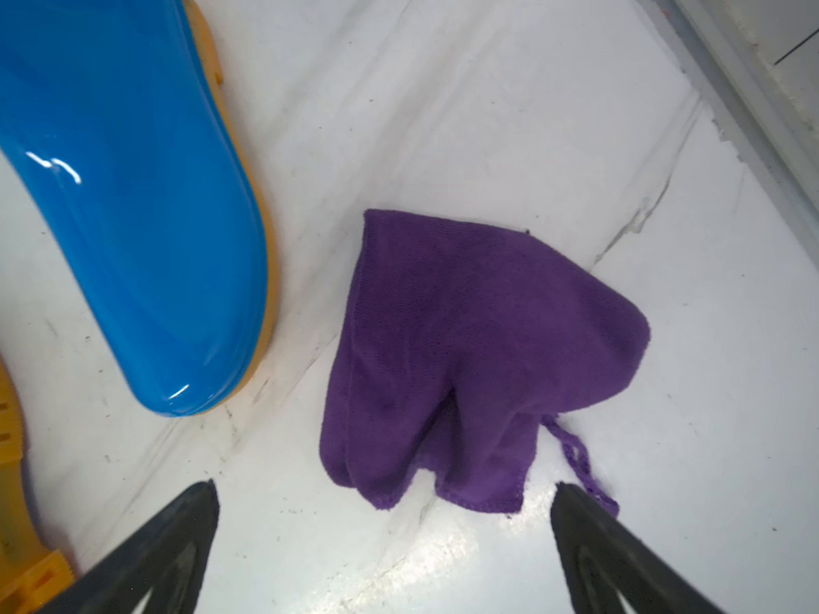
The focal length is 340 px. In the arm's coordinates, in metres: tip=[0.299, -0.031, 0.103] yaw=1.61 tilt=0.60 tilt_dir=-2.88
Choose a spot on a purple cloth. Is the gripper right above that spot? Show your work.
Purple cloth: pixel (489, 340)
Spot straight below the gripper: (420, 447)
Error right in the picture: about 0.030 m
Error up in the picture: about 0.043 m
Picture right, in the arm's axes = (cos(yaw), sin(yaw)) = (cos(1.61), sin(1.61)) = (-0.039, 0.999)
Picture up, in the arm's axes = (-sin(yaw), cos(yaw)) = (-0.999, -0.039)
Move = error right * picture right + error up * picture up = 0.030 * (-0.039, 0.999) + 0.043 * (-0.999, -0.039) = (-0.044, 0.028) m
Target = tip + move = (0.299, -0.031) + (-0.044, 0.028) = (0.255, -0.003) m
Length of the move = sqrt((-0.044)^2 + 0.028^2) = 0.052 m
Lined up (within 0.02 m)? 0.052 >= 0.02, so no
